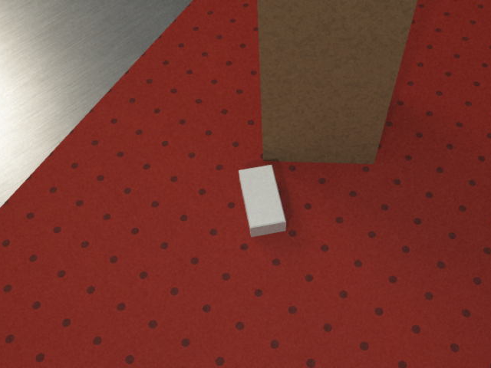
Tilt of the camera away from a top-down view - 33°
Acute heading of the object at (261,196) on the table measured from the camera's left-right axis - 80°
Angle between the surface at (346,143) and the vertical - 0°
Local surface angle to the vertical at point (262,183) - 90°
